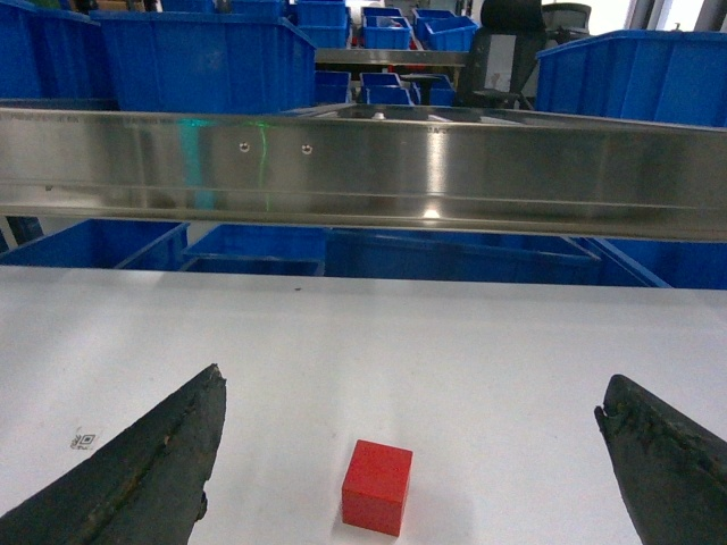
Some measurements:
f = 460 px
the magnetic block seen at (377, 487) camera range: 24.8 cm
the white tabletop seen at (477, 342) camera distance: 42.3 cm
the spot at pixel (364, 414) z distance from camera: 34.3 cm
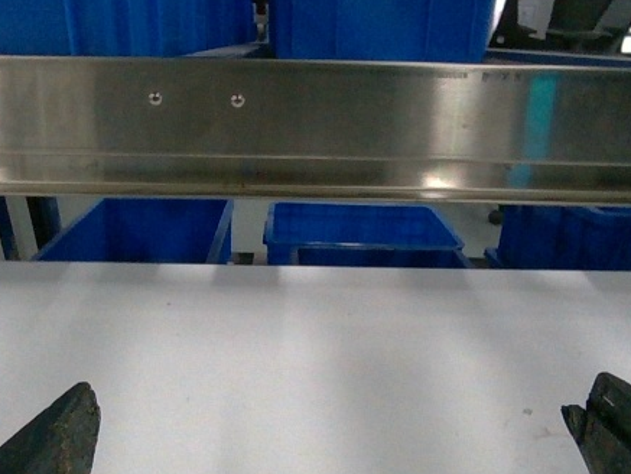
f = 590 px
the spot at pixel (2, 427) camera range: 33.9 cm
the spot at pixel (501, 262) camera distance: 105.9 cm
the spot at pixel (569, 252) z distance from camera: 85.4 cm
